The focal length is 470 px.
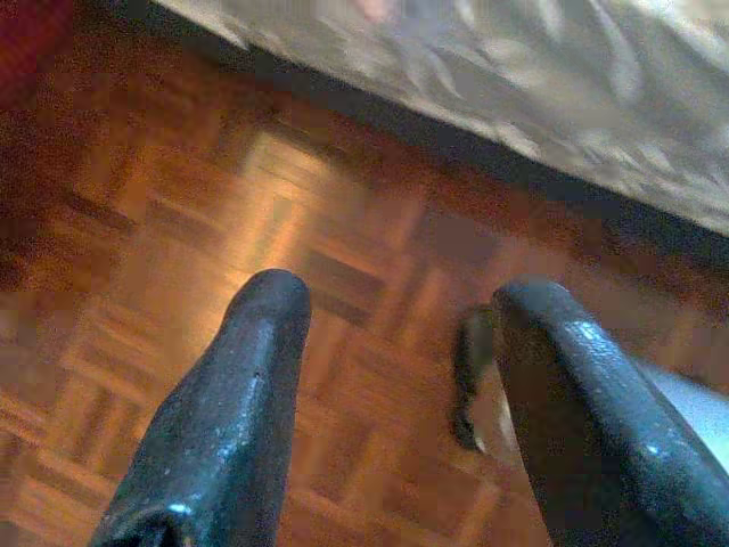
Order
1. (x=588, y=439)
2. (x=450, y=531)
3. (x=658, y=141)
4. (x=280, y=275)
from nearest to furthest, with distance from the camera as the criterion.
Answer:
(x=588, y=439)
(x=280, y=275)
(x=658, y=141)
(x=450, y=531)

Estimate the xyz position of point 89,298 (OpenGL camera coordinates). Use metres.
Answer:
(-0.436, -0.040, -0.724)

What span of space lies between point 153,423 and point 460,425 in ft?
2.239

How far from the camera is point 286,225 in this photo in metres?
0.702

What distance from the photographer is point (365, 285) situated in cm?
69.5

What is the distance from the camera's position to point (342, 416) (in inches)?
27.33

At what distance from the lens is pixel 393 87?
1.470 ft

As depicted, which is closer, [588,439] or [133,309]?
[588,439]

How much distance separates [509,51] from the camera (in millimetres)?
354

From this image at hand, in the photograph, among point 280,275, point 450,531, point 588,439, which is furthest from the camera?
point 450,531

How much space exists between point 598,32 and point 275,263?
51.1cm

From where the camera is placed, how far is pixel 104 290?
72.1 cm

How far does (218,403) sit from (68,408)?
81.9 centimetres

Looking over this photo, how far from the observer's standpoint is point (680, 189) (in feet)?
1.523

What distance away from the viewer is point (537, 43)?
34.1 cm

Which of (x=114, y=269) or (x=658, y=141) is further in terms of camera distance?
(x=114, y=269)

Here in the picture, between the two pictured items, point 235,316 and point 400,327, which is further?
point 400,327

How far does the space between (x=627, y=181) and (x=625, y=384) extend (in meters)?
0.497

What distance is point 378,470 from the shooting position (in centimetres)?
69.2

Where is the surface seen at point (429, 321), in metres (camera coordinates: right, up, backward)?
(0.099, -0.074, -0.689)

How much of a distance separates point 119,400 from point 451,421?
516mm

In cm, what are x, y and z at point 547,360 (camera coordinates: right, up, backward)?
(3.0, -1.5, -7.5)

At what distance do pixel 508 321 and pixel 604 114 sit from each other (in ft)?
1.219
